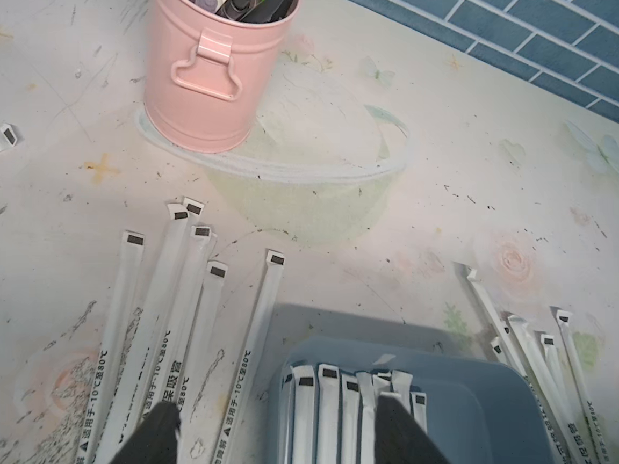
[request] How far across, left or right, is the pink cup near (209, 57) from the jaws? I need it in millimeters.
[reply] left 38 millimetres
[request] Give the vertical distance between the gripper's pointing direction and the pink cup near (209, 57) in the hand-mounted camera view. I need it in millimeters.
[reply] up 62 millimetres
[request] What forward distance along the gripper's axis separates the fingertips from the pink cup near (209, 57)? I need it in millimeters.
[reply] 161 millimetres
